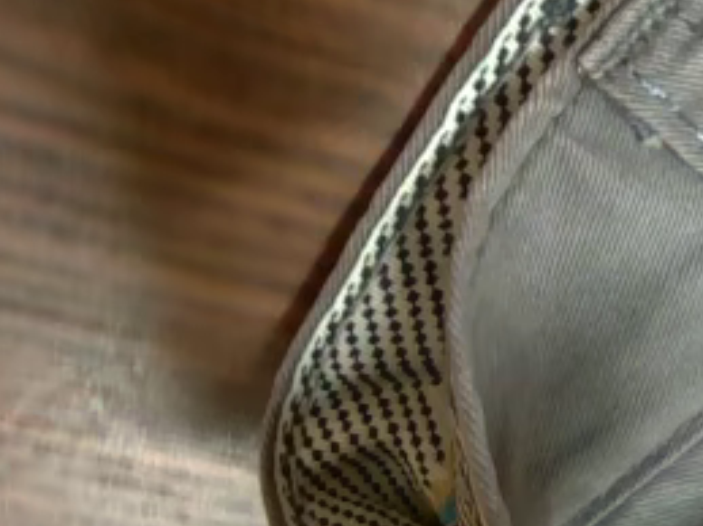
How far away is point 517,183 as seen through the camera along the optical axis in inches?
3.23

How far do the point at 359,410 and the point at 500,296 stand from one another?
0.019 metres

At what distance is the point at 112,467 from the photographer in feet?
0.322

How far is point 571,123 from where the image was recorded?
8.0 centimetres

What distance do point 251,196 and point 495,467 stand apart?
38 mm

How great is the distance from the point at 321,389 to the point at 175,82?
0.106ft

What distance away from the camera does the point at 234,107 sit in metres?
0.081

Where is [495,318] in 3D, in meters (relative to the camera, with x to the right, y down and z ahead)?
(0.015, 0.006, 0.088)

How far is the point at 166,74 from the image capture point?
80 mm

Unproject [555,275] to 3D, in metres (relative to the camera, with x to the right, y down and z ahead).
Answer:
(0.020, 0.001, 0.086)

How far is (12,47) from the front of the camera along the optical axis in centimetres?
8.0

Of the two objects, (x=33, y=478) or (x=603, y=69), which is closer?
(x=603, y=69)

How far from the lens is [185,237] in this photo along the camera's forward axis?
0.086 m

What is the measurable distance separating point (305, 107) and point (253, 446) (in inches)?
1.48

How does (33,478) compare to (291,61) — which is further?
(33,478)

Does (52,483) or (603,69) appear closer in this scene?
(603,69)

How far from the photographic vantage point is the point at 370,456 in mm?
93

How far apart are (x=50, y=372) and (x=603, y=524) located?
6.1 cm

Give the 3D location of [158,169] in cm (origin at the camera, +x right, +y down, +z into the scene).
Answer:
(-1.7, -0.8, 8.4)

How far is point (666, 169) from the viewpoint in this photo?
0.264 feet
